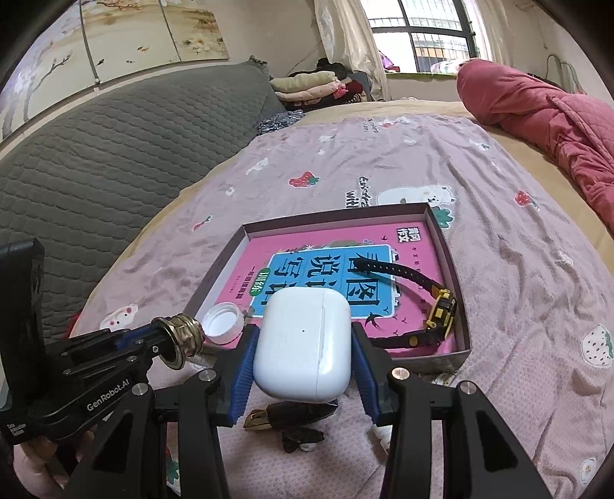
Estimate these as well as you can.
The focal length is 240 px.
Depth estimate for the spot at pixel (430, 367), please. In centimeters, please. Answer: It's roughly 15.3 centimeters from the lens.
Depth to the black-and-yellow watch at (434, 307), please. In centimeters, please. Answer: Around 16.4 centimeters.
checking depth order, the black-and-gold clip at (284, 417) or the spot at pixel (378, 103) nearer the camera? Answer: I'd say the black-and-gold clip at (284, 417).
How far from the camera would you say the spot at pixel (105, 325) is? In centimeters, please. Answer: Roughly 28.7 centimeters.
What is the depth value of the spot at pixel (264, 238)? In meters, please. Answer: Roughly 0.384 meters from the viewpoint.
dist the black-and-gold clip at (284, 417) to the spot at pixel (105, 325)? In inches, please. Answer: Estimated: 13.6 inches.
